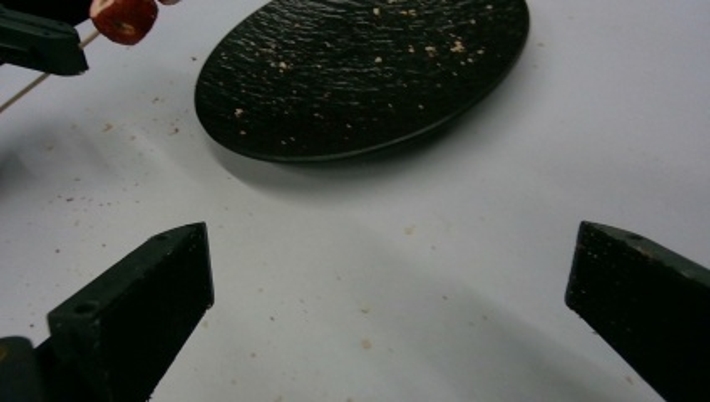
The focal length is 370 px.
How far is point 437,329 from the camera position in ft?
0.439

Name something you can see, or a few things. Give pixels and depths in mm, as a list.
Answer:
- plate (369,76): 222 mm

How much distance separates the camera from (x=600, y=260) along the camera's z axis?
0.076 metres

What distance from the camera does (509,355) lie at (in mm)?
123

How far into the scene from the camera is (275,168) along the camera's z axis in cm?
20.7

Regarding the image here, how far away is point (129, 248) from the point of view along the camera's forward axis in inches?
7.76

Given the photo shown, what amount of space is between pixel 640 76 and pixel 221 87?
23.8 cm

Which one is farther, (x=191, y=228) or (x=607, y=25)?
(x=607, y=25)

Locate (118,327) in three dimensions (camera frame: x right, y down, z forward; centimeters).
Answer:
(-3.8, 2.1, 5.8)

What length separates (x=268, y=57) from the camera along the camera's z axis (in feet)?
0.853

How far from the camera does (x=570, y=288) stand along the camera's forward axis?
0.277ft

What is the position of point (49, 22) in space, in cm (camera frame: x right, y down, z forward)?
(-16.8, -9.8, 19.9)

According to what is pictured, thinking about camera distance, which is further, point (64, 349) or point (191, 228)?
point (191, 228)

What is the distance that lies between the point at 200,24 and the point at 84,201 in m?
0.217

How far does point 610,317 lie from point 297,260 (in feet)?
0.399

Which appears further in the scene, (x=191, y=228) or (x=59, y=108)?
(x=59, y=108)

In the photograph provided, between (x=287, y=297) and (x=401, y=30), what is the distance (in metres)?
0.187

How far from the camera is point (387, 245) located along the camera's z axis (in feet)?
0.525
